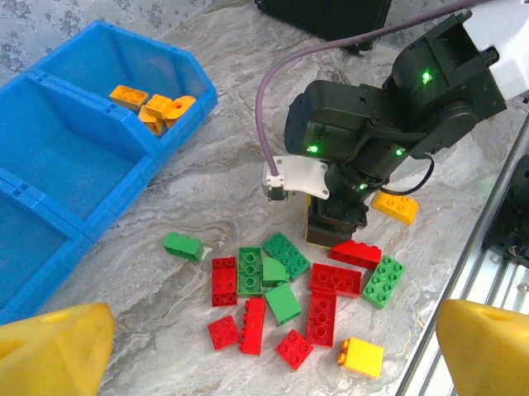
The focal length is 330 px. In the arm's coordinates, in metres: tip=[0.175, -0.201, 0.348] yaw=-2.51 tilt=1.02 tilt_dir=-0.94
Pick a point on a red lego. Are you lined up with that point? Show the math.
Red lego: at (294, 350)
Going straight down, the gripper lands at: (276, 383)
Offset right in the picture ≈ 0.020 m
Offset up in the picture ≈ 0.031 m
Picture right, in the arm's axes = (cos(yaw), sin(yaw)) = (cos(-2.51), sin(-2.51)) = (-0.807, -0.590)
Picture up, in the arm's axes = (-sin(yaw), cos(yaw)) = (0.590, -0.807)
Move = offset right * picture right + offset up * picture up = 0.020 * (-0.807, -0.590) + 0.031 * (0.590, -0.807) = (0.002, -0.037) m
Target = tip + move = (0.175, -0.201) + (0.002, -0.037) = (0.177, -0.238) m
Length of the move = sqrt(0.002^2 + (-0.037)^2) = 0.037 m
Lined up (within 0.02 m)? 0.037 >= 0.02, so no
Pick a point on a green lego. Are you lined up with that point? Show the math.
Green lego: at (188, 247)
Going straight down, the gripper lands at: (276, 383)
Offset right in the picture ≈ -0.115 m
Offset up in the picture ≈ 0.156 m
Picture right, in the arm's axes = (cos(yaw), sin(yaw)) = (cos(-2.51), sin(-2.51)) = (-0.807, -0.590)
Picture up, in the arm's axes = (-sin(yaw), cos(yaw)) = (0.590, -0.807)
Move = offset right * picture right + offset up * picture up = -0.115 * (-0.807, -0.590) + 0.156 * (0.590, -0.807) = (0.185, -0.058) m
Target = tip + move = (0.175, -0.201) + (0.185, -0.058) = (0.360, -0.259) m
Length of the move = sqrt(0.185^2 + (-0.058)^2) = 0.194 m
Lined up (within 0.02 m)? 0.194 >= 0.02, so no
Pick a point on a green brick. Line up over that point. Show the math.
Green brick: at (377, 292)
Going straight down, the gripper lands at: (276, 383)
Offset right in the picture ≈ 0.129 m
Offset up in the picture ≈ 0.100 m
Picture right, in the arm's axes = (cos(yaw), sin(yaw)) = (cos(-2.51), sin(-2.51)) = (-0.807, -0.590)
Picture up, in the arm's axes = (-sin(yaw), cos(yaw)) = (0.590, -0.807)
Move = offset right * picture right + offset up * picture up = 0.129 * (-0.807, -0.590) + 0.100 * (0.590, -0.807) = (-0.045, -0.157) m
Target = tip + move = (0.175, -0.201) + (-0.045, -0.157) = (0.130, -0.358) m
Length of the move = sqrt((-0.045)^2 + (-0.157)^2) = 0.163 m
Lined up before the move (within 0.02 m)? 0.163 >= 0.02, so no
